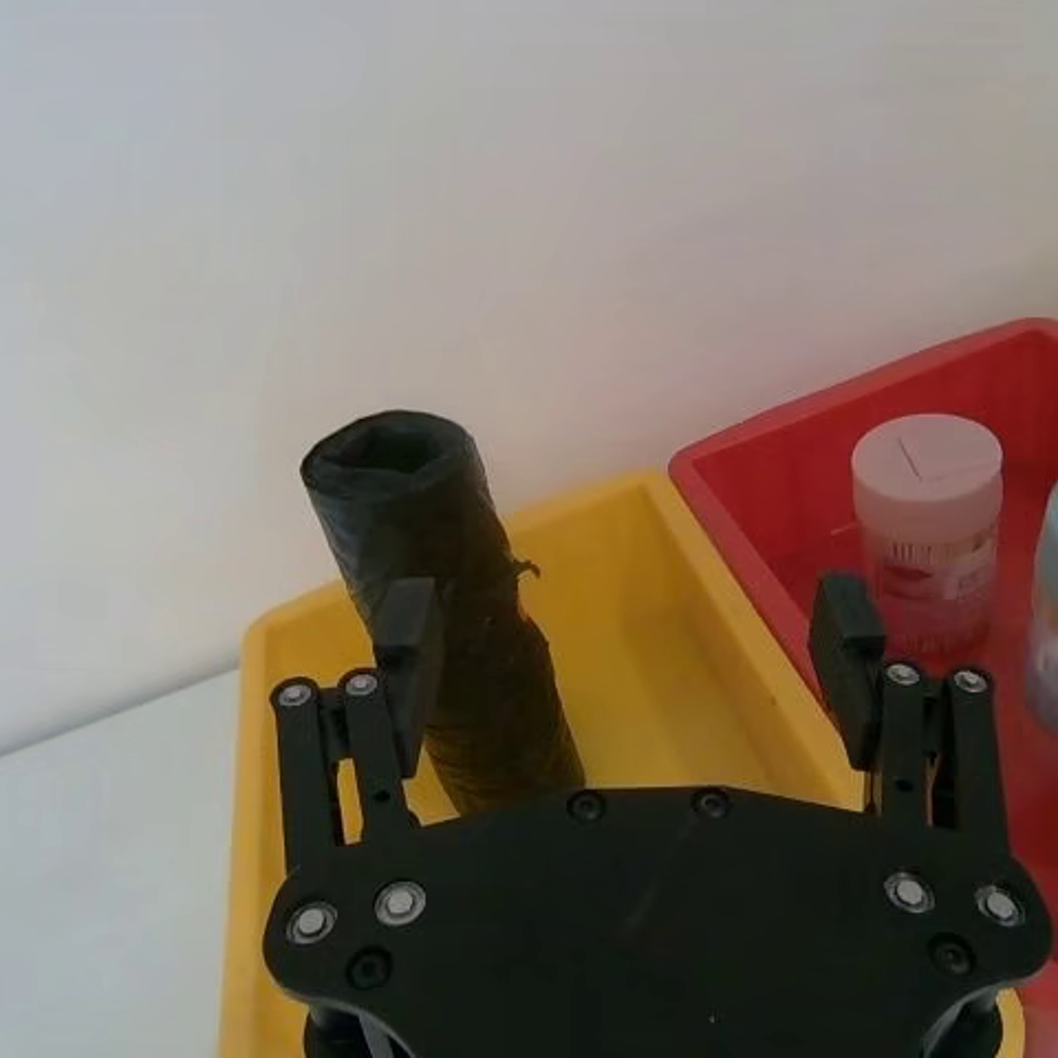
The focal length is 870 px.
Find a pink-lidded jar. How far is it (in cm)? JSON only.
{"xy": [926, 472], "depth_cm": 30.1}
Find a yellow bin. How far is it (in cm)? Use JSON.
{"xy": [682, 695], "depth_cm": 35.9}
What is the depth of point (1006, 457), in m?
0.411
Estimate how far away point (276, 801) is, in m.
0.290
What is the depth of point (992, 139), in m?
0.404
